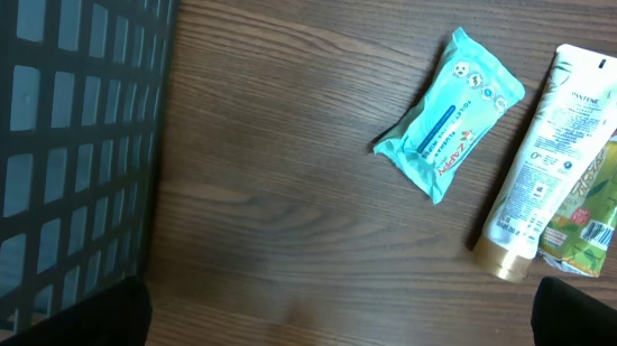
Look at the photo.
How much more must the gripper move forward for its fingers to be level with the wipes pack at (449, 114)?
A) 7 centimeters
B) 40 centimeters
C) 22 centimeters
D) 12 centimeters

C

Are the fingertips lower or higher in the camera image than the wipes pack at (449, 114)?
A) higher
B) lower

B

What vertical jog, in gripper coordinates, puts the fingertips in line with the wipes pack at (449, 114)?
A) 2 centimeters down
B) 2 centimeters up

A

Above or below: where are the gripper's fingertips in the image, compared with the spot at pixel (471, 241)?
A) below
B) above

A

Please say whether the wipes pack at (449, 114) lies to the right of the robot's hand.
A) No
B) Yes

B

